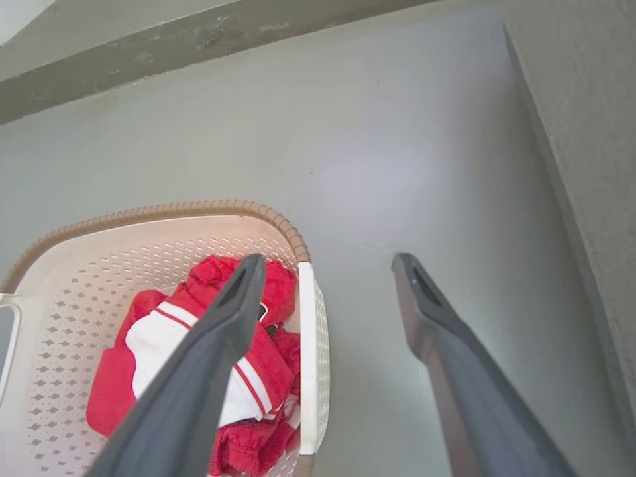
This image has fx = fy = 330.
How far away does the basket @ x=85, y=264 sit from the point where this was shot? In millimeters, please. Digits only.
305
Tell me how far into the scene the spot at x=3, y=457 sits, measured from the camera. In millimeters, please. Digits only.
240
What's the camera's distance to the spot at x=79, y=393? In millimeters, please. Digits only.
309
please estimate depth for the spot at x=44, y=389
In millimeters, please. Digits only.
282
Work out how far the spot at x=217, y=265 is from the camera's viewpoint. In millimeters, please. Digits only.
309
